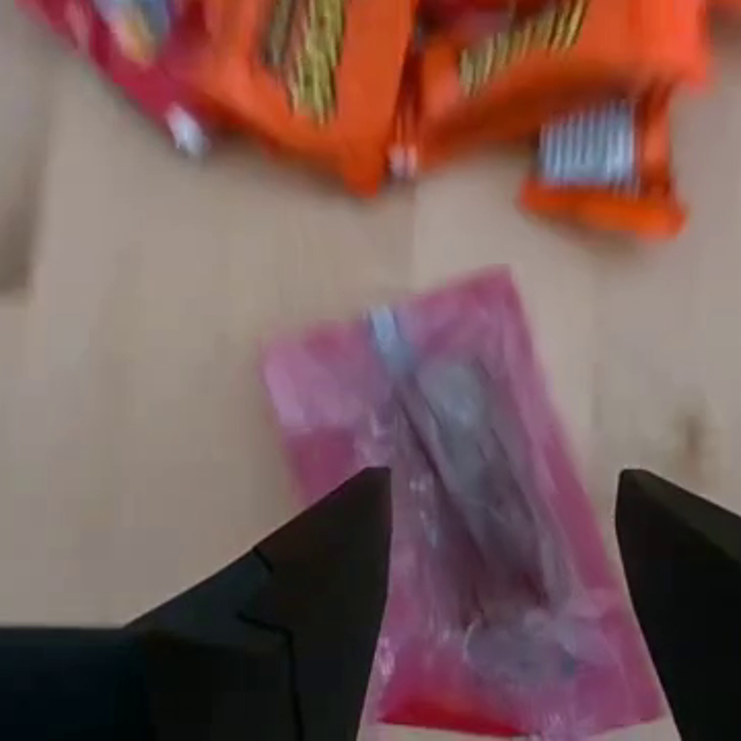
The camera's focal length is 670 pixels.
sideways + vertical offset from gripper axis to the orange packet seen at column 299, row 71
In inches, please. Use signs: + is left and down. [1.8, -2.7]
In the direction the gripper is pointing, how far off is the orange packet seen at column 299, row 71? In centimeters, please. 7.7
